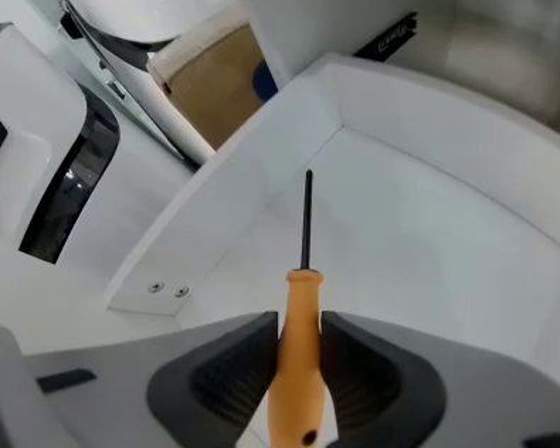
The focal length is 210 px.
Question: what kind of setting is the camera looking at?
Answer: it's looking down into an open white drawer with smooth, plain sides.

Question: If I'm looking through this camera, how far away is the screwdriver @ x=297, y=366? A rough figure will do.
Answer: I'd say 10 cm.

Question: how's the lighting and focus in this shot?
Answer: the scene is brightly lit and mostly clear, with a little softness in places.

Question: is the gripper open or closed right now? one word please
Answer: closed

